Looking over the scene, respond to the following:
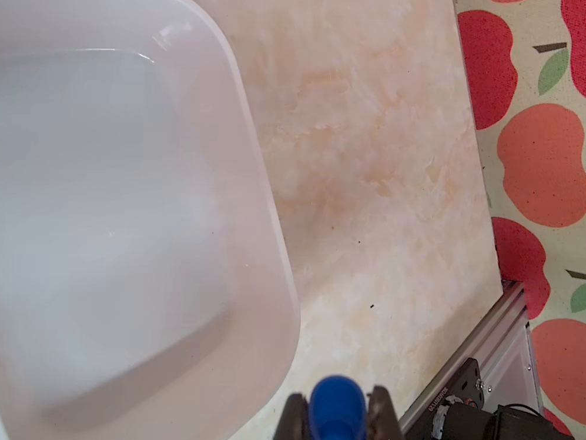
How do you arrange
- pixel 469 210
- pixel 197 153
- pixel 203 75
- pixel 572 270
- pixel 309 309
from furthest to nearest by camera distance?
pixel 572 270 > pixel 469 210 > pixel 309 309 > pixel 197 153 > pixel 203 75

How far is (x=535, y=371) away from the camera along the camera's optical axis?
28.03 inches

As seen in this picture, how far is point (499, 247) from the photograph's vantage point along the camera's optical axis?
700 mm

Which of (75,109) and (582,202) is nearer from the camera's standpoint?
(75,109)

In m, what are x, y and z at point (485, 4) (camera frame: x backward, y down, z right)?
(-0.593, -0.328, 0.314)

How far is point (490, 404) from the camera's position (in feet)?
1.950

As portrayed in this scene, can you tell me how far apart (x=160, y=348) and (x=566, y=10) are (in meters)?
0.647

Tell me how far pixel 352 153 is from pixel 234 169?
0.577ft

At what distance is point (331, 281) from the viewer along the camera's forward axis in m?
0.389

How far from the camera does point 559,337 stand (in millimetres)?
667

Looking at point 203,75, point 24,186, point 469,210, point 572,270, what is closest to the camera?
point 24,186

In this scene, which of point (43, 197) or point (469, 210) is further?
point (469, 210)

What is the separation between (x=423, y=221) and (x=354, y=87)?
187 mm

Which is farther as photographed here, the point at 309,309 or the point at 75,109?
the point at 309,309

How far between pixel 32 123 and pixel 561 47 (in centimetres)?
64.8

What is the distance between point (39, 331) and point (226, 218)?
12.5 cm

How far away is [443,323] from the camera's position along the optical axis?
518mm

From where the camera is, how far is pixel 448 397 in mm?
501

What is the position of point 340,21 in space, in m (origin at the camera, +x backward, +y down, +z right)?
(-0.399, -0.197, 0.051)

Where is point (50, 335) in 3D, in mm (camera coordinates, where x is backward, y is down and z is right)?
(-244, 60, -137)

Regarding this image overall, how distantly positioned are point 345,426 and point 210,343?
231 millimetres

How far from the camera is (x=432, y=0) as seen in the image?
514 millimetres

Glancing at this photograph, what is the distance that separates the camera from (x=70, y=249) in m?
0.249
